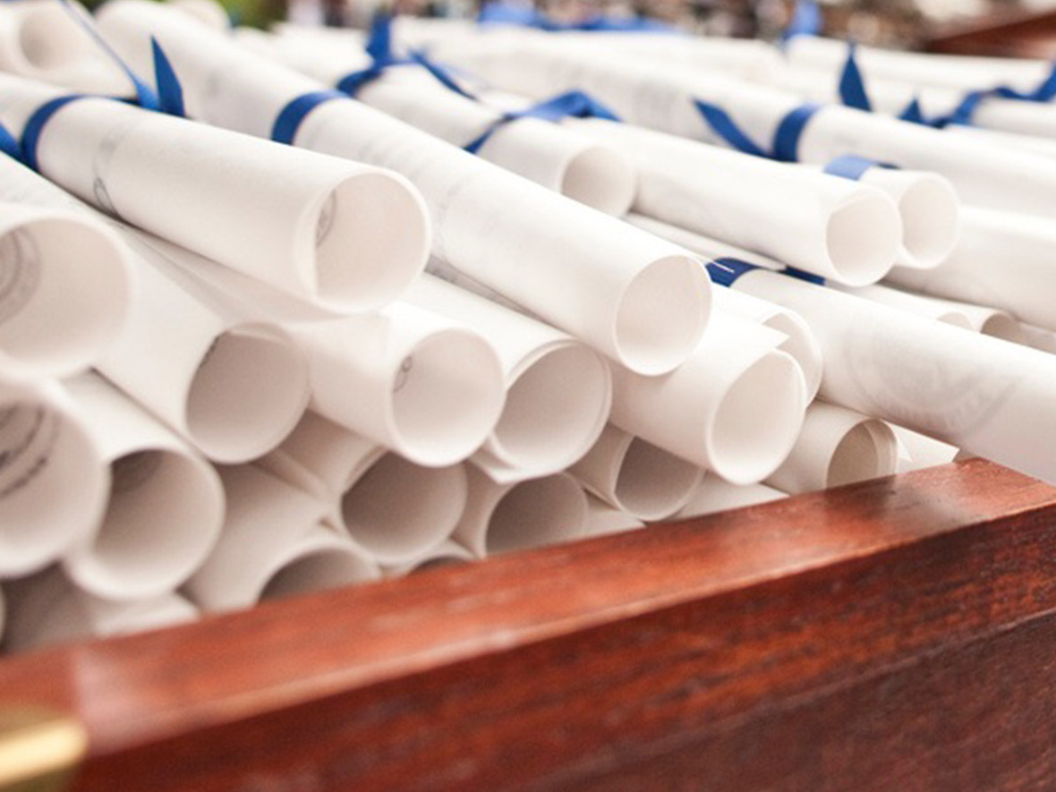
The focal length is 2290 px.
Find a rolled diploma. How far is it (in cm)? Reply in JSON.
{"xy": [838, 135], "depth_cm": 71.2}
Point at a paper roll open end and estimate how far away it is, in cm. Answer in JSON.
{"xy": [7, 491], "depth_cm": 46.8}
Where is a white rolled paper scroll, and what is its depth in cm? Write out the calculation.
Location: (459, 196)
Edge pixels: (108, 4), (696, 335)
Apparent span = sqrt((696 - 108)**2 + (335 - 4)**2) = 675 px
Actual span ~ 16.3 cm
Distance from the camera = focal length * actual span / apparent span = 2290 * 16.3 / 675 = 55.3 cm
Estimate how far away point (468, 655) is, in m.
0.456
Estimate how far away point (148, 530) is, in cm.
49.1
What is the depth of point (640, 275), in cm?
52.8
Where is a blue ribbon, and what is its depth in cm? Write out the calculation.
Location: (549, 114)
Edge pixels: (463, 146), (598, 101)
Apparent span = sqrt((598 - 463)**2 + (146 - 101)**2) = 142 px
Actual span ~ 4.6 cm
Distance from the camera = focal length * actual span / apparent span = 2290 * 4.6 / 142 = 74.2 cm
